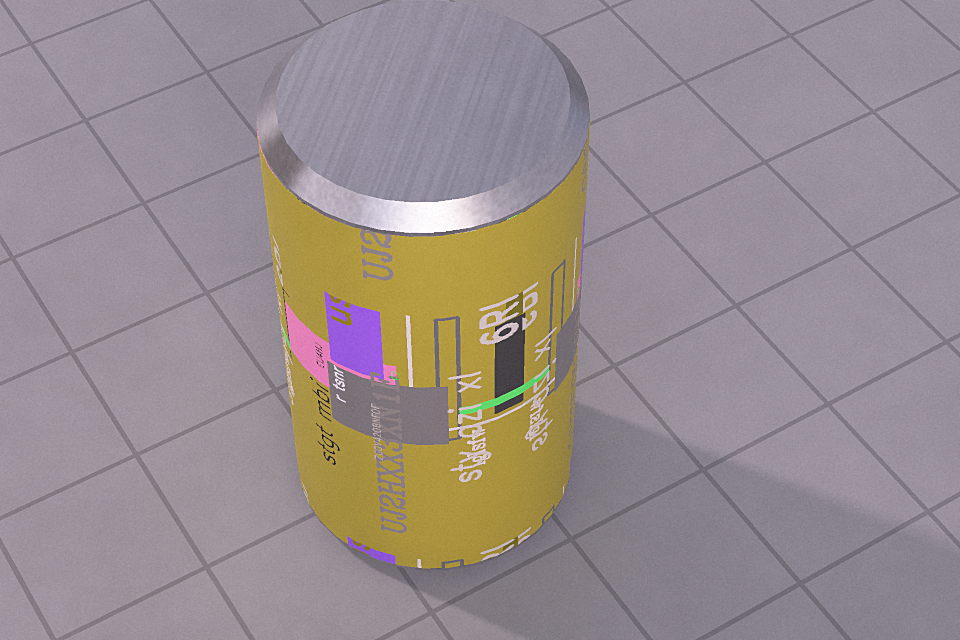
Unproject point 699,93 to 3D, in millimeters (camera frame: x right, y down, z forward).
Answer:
(63, -65, 565)

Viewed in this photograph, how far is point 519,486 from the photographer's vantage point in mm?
441

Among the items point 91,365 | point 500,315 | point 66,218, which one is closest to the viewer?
point 500,315

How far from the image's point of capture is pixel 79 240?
0.529m

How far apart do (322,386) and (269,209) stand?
0.142 ft

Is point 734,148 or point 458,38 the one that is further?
point 734,148

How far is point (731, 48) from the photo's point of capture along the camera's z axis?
1.896 ft

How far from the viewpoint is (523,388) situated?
1.361 ft

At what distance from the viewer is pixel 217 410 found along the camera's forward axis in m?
0.491

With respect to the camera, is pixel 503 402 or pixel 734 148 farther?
pixel 734 148

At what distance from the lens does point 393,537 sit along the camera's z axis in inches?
17.59

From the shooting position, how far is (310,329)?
40.5 cm

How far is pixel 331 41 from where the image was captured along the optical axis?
0.397 m

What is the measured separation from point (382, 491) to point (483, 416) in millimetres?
34

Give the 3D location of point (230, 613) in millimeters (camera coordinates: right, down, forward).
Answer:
(-57, 67, 452)

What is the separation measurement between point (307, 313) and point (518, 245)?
5.0cm

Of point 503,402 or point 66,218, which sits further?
point 66,218

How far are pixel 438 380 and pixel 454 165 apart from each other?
0.165ft

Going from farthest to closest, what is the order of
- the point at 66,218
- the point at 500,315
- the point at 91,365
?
the point at 66,218 > the point at 91,365 > the point at 500,315

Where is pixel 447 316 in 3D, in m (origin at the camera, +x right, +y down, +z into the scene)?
(-0.006, -0.001, 0.387)

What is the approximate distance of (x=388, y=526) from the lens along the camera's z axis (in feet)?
1.457

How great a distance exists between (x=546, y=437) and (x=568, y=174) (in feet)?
0.259

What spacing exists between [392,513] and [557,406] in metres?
0.044
